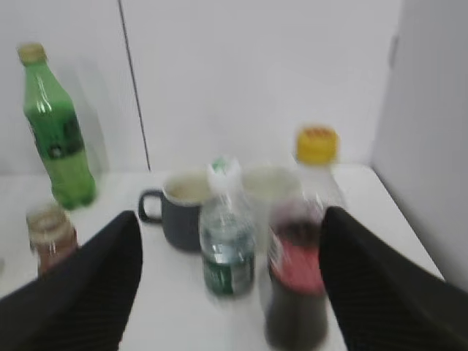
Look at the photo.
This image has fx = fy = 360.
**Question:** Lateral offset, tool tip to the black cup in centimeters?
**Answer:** 5.9 cm left

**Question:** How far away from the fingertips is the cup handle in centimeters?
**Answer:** Approximately 42.1 cm

